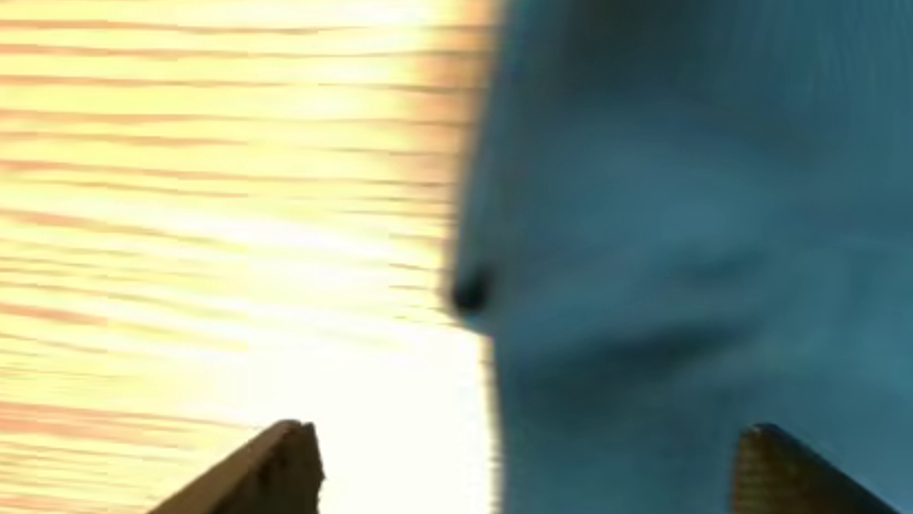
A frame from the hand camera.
Prompt: left or right of the gripper, the teal fabric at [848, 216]?
Response: right

Prompt: Estimate the distance between the camera and the teal fabric.
Response: around 7.5 in

